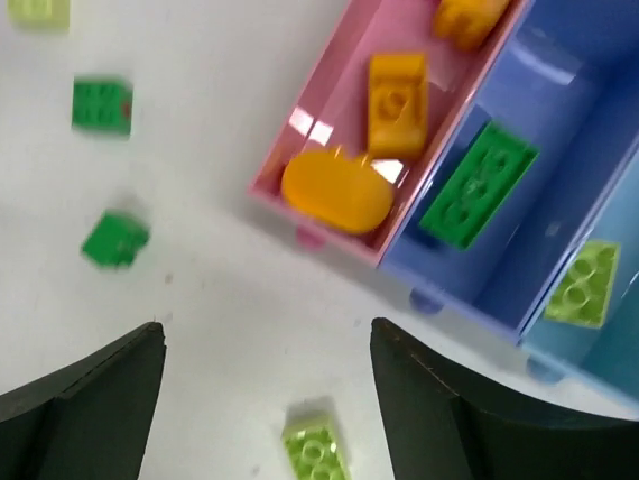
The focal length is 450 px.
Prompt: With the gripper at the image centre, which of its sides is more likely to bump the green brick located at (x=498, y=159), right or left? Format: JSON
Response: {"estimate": "right"}

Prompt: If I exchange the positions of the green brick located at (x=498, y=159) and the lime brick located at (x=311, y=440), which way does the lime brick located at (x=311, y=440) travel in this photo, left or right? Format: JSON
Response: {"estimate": "right"}

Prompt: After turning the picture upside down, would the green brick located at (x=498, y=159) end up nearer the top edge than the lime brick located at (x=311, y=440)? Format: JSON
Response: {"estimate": "no"}

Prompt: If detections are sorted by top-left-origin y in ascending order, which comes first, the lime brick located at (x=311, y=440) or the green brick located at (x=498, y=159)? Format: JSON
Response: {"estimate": "the green brick"}

